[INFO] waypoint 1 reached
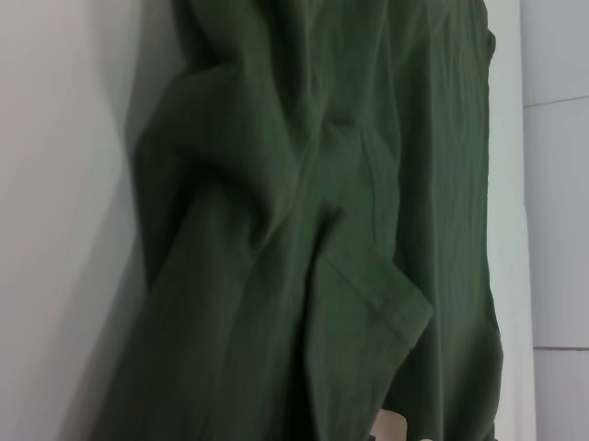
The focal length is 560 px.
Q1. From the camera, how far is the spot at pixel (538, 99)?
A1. Roughly 910 mm.

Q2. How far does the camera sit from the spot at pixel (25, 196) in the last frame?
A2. Roughly 109 mm.

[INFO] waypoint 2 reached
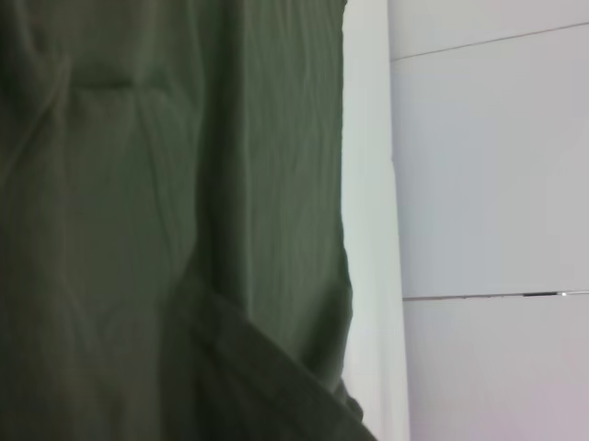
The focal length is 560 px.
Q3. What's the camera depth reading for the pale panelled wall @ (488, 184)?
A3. Roughly 810 mm.

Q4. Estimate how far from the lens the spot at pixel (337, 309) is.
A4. Roughly 397 mm.

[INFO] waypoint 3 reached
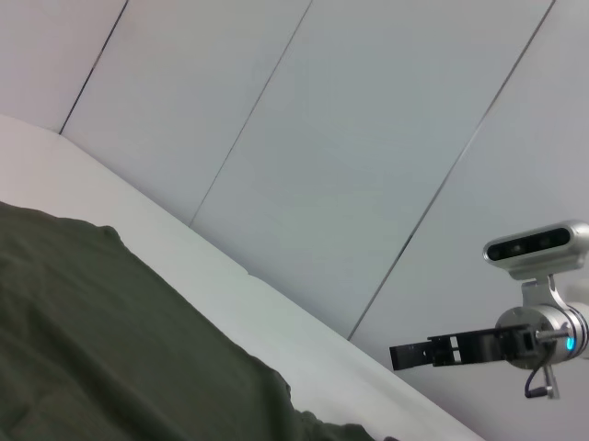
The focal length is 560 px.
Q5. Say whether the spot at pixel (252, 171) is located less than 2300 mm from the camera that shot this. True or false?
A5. True.

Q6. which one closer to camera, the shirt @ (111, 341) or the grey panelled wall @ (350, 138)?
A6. The shirt.

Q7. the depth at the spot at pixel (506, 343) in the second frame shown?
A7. Roughly 755 mm.

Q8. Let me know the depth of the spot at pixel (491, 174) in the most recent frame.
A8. Roughly 891 mm.

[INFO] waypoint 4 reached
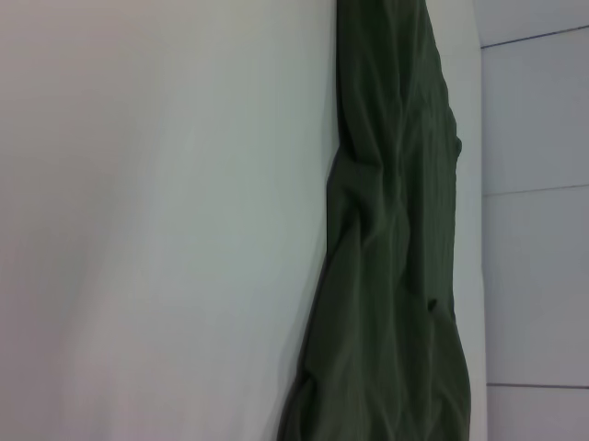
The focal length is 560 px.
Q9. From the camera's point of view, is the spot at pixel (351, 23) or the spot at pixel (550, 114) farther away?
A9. The spot at pixel (550, 114).

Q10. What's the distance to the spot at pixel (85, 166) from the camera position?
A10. Roughly 169 mm.

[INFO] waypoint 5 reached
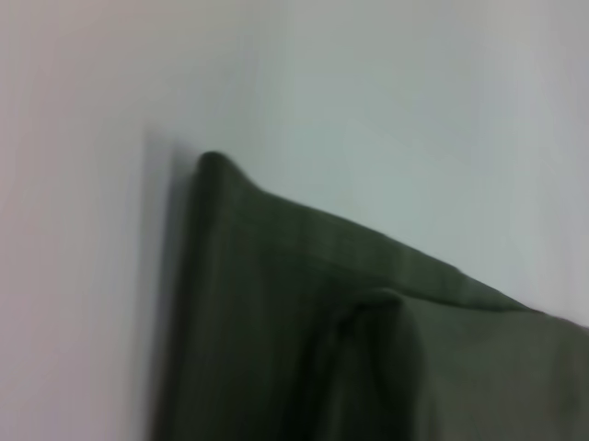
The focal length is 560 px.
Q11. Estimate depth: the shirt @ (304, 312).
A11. Roughly 226 mm.

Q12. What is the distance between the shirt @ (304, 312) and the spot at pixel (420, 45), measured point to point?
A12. Roughly 215 mm.

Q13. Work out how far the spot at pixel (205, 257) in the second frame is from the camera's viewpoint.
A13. Roughly 233 mm.

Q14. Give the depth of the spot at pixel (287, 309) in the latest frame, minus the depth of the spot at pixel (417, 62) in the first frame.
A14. -106 mm.

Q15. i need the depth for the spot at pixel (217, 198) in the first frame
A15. Roughly 145 mm.

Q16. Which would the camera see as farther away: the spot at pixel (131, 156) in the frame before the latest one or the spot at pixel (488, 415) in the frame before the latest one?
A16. The spot at pixel (488, 415) in the frame before the latest one.

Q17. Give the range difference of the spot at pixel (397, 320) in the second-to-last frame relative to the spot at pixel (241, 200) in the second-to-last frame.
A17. Roughly 201 mm.

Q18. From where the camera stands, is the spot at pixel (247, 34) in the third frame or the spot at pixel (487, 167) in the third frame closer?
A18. The spot at pixel (487, 167) in the third frame.

